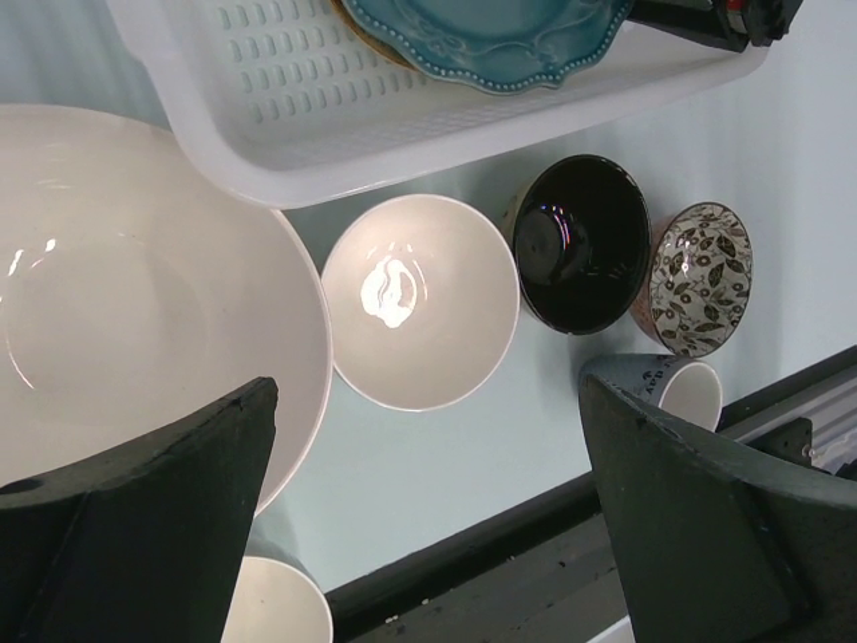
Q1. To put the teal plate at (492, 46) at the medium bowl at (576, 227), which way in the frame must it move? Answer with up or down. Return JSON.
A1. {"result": "down"}

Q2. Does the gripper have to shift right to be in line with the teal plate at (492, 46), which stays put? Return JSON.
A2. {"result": true}

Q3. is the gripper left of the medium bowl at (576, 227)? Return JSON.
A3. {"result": true}

